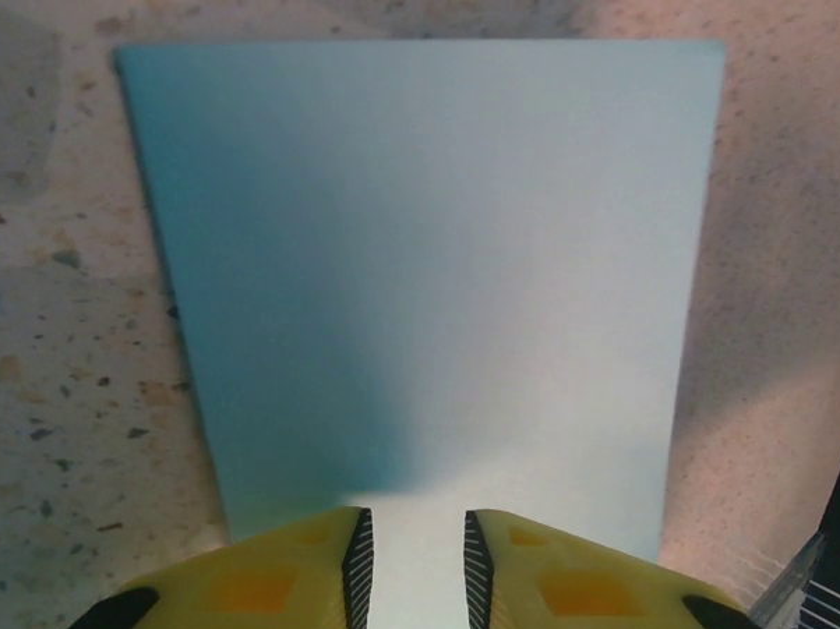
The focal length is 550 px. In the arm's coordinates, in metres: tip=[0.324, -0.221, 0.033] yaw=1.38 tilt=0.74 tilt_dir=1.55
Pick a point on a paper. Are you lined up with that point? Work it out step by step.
Paper: at (424, 267)
Spot straight below the gripper: (351, 481)
Error right in the picture ≈ 0.017 m
Error up in the picture ≈ 0.041 m
Picture right, in the arm's axes = (cos(yaw), sin(yaw)) = (cos(1.38), sin(1.38)) = (0.190, 0.982)
Picture up, in the arm's axes = (-sin(yaw), cos(yaw)) = (-0.982, 0.190)
Move = error right · picture right + error up · picture up = 0.017 · (0.190, 0.982) + 0.041 · (-0.982, 0.190) = (-0.037, 0.024) m
Target = tip + move = (0.324, -0.221) + (-0.037, 0.024) = (0.287, -0.197) m
Length of the move = √((-0.037)² + 0.024²) = 0.044 m
Lined up (within 0.02 m)? 0.044 ≥ 0.02, so no
